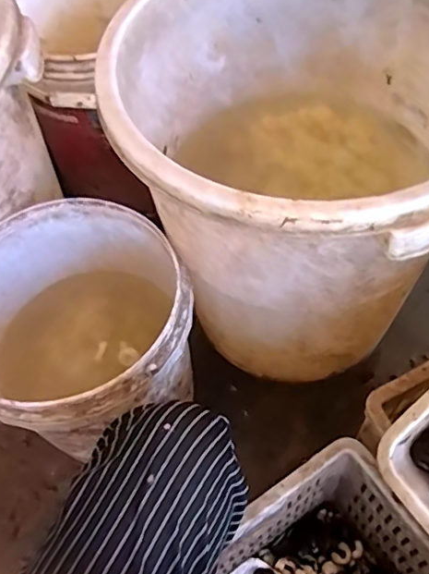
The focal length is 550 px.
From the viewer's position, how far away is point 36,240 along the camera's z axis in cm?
79.3

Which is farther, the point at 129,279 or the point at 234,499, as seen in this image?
the point at 129,279

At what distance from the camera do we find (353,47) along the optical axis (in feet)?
2.73

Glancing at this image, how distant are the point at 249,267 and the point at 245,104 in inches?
15.08

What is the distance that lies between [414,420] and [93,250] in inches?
21.17

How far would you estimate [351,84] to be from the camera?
0.86m

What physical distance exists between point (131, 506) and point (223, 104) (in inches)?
25.42

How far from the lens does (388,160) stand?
88.8 cm

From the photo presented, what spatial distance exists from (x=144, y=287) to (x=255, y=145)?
290 mm

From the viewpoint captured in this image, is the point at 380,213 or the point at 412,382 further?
the point at 412,382

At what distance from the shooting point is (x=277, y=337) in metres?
0.75

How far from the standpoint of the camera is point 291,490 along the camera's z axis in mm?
574

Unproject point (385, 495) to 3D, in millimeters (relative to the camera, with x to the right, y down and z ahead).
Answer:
(186, 227, 566)

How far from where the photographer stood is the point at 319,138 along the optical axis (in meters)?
0.90

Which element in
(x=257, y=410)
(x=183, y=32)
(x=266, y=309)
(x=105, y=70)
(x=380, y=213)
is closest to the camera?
(x=380, y=213)

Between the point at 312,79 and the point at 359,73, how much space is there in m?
0.07

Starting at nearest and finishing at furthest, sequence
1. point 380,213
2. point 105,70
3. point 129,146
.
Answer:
point 380,213 < point 129,146 < point 105,70

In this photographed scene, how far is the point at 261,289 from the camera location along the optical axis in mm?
638

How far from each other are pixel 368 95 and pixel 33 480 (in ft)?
2.65

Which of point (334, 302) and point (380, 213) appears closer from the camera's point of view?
point (380, 213)

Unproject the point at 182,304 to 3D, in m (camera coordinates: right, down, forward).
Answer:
(-0.039, 0.023, 0.677)

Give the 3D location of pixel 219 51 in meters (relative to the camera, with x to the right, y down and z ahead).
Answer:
(0.009, -0.331, 0.825)

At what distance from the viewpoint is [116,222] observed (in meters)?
0.77
